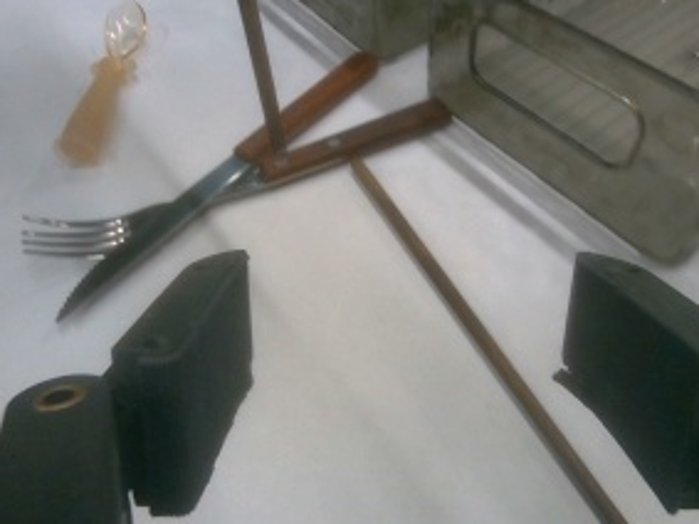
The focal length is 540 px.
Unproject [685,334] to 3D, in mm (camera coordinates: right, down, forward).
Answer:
(44, 10, 70)

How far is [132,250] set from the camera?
0.23m

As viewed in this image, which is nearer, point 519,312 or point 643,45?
point 519,312

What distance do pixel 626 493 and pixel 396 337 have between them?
9.1 cm

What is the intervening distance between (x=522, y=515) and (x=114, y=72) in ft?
1.00

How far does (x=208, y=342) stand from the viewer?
0.259 feet

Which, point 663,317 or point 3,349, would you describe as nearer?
point 663,317

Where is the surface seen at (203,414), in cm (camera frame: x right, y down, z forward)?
(-2.1, 2.1, 7.7)

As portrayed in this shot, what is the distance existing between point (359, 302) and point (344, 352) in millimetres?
22

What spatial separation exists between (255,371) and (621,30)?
0.910 ft

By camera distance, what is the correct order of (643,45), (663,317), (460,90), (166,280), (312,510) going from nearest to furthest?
(663,317)
(312,510)
(166,280)
(460,90)
(643,45)

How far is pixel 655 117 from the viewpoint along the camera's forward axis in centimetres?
17.6

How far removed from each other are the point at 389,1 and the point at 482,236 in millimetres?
137

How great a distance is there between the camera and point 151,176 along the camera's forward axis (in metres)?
0.27

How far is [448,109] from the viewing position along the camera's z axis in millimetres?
267

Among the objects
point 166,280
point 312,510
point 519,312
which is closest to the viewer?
point 312,510

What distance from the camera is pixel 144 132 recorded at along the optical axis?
0.944 feet

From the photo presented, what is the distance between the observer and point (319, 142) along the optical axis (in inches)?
10.20

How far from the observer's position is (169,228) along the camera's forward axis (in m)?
0.24

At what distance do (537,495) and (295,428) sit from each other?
0.272 feet

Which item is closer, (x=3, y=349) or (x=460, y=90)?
(x=3, y=349)

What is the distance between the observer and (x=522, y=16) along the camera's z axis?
0.20 meters

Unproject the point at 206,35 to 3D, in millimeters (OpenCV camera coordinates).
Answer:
(-90, -142, 336)
